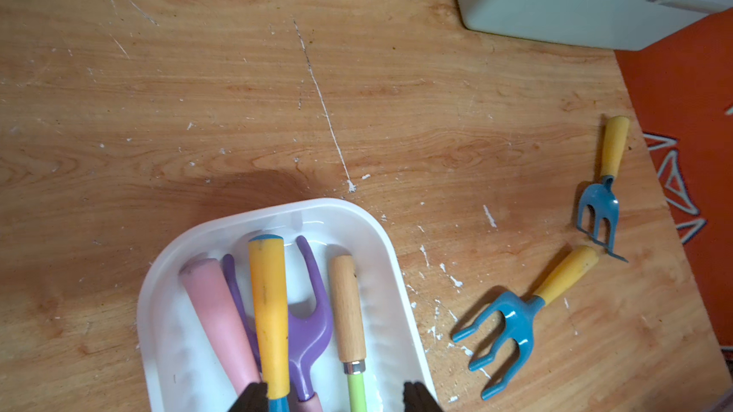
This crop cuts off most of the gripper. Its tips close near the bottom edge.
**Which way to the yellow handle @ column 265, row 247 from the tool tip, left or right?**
left

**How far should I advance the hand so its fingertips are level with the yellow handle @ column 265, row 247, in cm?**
11.0 cm

